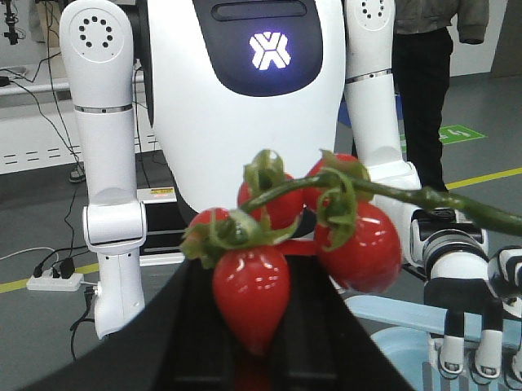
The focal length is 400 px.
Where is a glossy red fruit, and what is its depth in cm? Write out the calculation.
Location: (364, 264)
Edge pixels: (327, 271), (396, 232)
Apparent size = sqrt((396 - 327)^2 + (271 - 232)^2) = 79 px
Physical size ≈ 1.9 cm
Distance from the camera = focal length * physical size / apparent size = 400 * 1.9 / 79 = 9.6 cm
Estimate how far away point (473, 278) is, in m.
0.387
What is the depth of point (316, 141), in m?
0.616
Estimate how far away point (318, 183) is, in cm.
9.8
